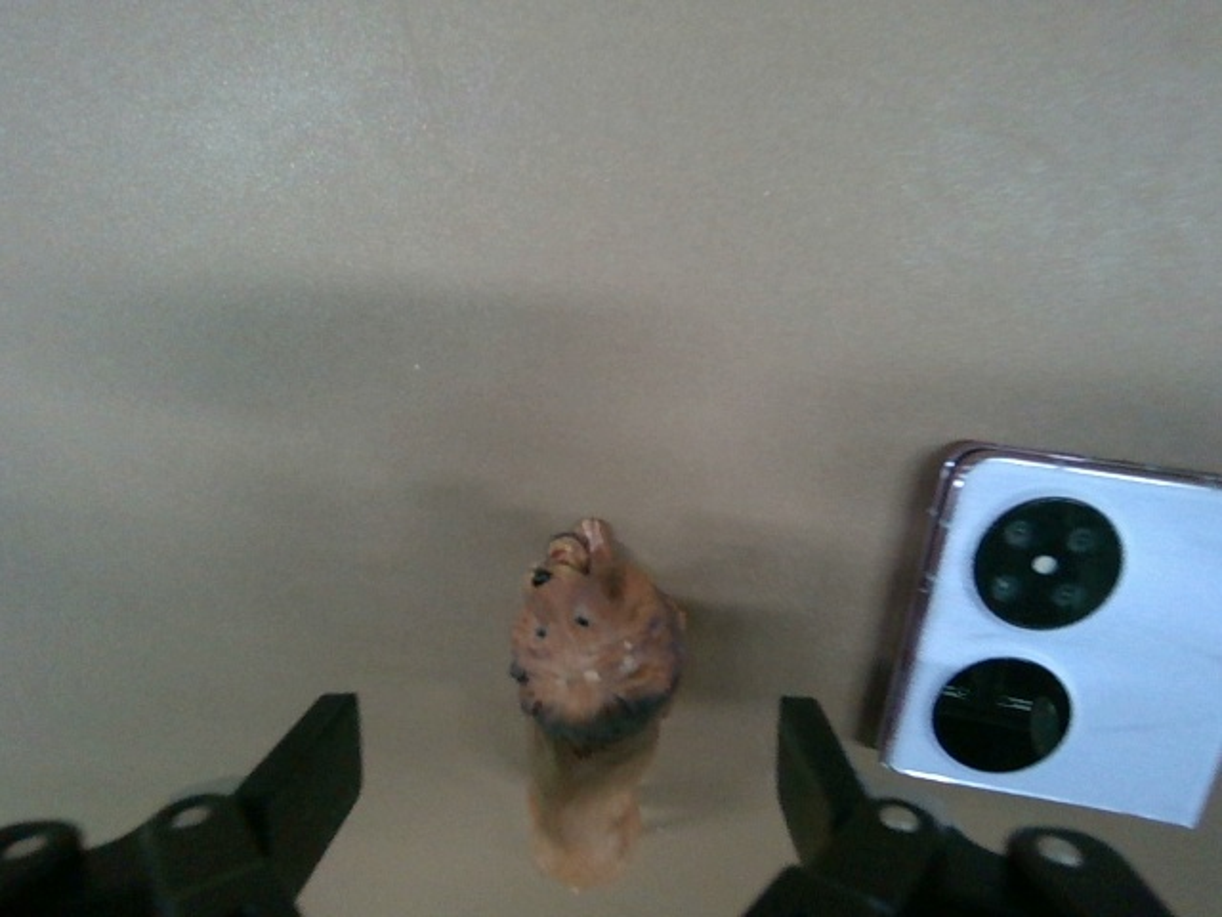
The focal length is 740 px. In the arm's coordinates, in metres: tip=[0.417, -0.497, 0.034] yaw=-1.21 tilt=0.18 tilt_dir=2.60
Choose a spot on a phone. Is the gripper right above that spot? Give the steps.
Phone: pixel (1058, 677)
Going straight down, the gripper lands at: (578, 723)
Error right in the image ≈ 0.111 m
Error up in the image ≈ 0.010 m
Image right, in the arm's axes = (cos(yaw), sin(yaw)) = (cos(-1.21), sin(-1.21)) = (0.353, -0.936)
Image up, in the arm's axes = (-sin(yaw), cos(yaw)) = (0.936, 0.353)
Move = error right × image right + error up × image up = 0.111 × (0.353, -0.936) + 0.010 × (0.936, 0.353) = (0.049, -0.100) m
Goal = tip + move = (0.417, -0.497) + (0.049, -0.100) = (0.466, -0.597) m
Distance to move = √(0.049² + (-0.100)²) = 0.111 m
Lined up (within 0.02 m)? 0.111 ≥ 0.02, so no
